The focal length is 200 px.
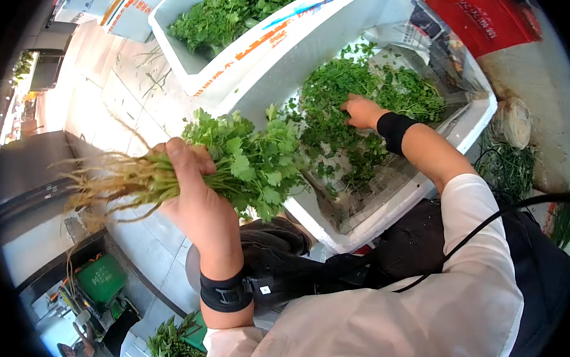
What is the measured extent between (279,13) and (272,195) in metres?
0.378

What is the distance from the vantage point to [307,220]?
40.4 centimetres

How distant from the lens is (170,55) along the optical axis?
1.209 feet

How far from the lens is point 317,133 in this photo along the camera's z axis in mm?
611

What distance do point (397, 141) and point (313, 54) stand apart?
0.975ft

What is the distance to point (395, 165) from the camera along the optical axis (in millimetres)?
502

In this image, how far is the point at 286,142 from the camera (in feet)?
0.864

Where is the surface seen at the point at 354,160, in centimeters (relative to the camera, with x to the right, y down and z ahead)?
(22.5, -5.9, 60.9)

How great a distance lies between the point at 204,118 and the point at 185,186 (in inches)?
3.53

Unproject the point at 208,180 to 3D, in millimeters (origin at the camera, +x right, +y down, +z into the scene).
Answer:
(-80, 2, 195)

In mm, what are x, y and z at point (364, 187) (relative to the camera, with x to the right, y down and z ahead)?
(245, 27, 571)

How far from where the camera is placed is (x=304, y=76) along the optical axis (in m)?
0.538

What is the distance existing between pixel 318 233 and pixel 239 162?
0.271m

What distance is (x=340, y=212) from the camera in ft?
1.809

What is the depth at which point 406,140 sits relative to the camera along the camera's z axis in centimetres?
29.3

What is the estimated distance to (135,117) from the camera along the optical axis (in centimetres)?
73.5

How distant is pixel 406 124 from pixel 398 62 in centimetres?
37.4
